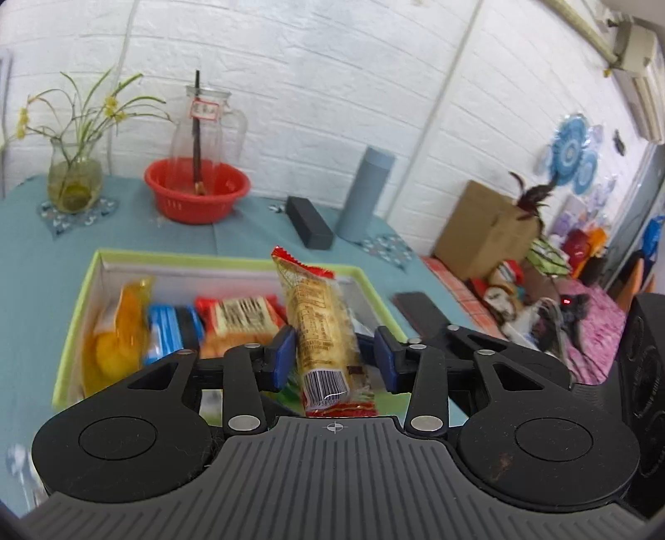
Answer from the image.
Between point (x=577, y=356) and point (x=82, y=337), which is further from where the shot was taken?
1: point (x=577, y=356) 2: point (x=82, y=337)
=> 1
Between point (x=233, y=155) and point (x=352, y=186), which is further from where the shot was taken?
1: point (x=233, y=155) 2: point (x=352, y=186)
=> 2
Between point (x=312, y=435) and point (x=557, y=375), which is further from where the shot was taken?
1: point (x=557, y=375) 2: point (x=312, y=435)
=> 1
